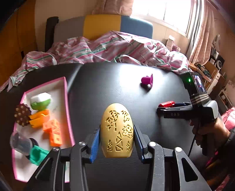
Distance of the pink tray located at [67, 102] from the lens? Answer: 19.8 cm
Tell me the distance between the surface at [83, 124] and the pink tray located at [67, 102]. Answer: 6.6 cm
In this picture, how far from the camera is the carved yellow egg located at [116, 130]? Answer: 9.8 cm
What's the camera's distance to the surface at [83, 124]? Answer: 20.6 cm
